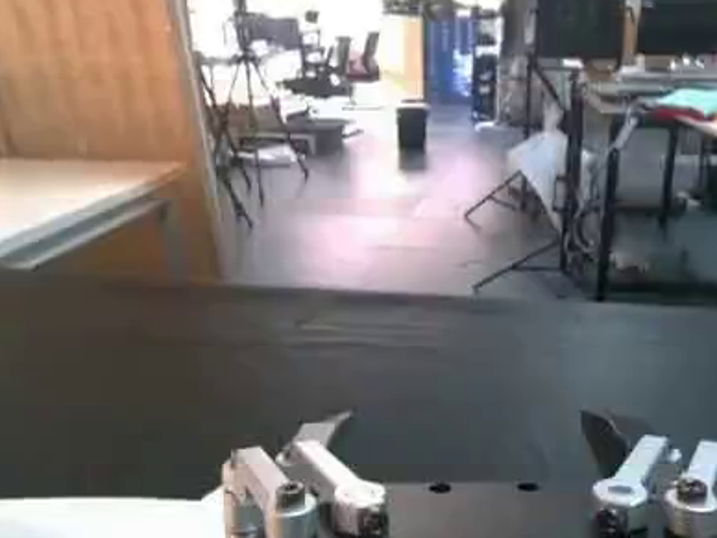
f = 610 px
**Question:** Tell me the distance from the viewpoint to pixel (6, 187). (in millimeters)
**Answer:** 1204

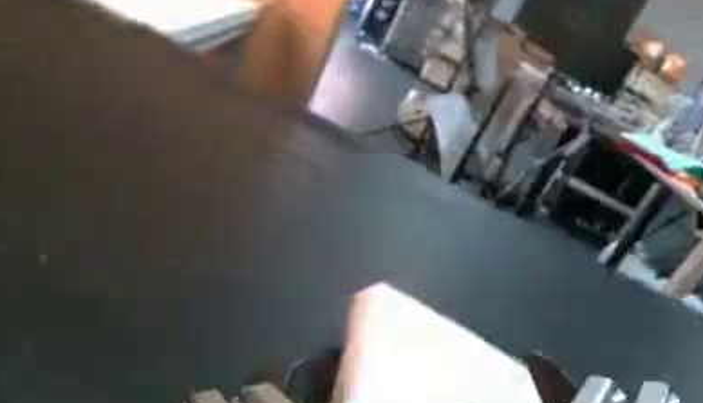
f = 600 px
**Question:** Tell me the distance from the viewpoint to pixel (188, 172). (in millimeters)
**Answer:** 385

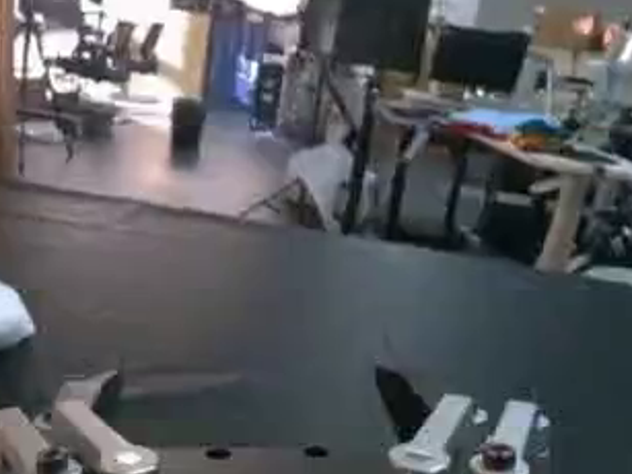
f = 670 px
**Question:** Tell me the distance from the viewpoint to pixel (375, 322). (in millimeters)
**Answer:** 555

